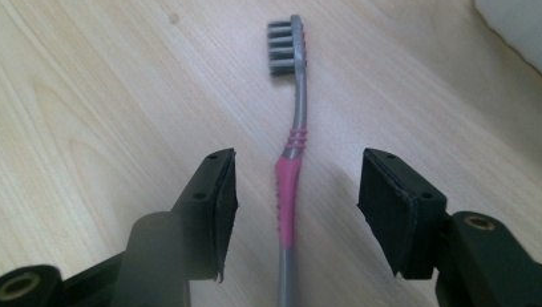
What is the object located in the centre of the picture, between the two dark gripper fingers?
A toothbrush
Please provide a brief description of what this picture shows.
A grey and pink toothbrush lies on a light wood-grain surface between two black gripper fingers, with part of a whitish object visible in the upper right corner.
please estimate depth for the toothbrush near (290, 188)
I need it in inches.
4.8
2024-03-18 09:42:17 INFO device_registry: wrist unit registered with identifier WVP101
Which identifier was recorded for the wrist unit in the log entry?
WVP101
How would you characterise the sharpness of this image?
Slightly soft and blurry
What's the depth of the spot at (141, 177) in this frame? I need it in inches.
5.5
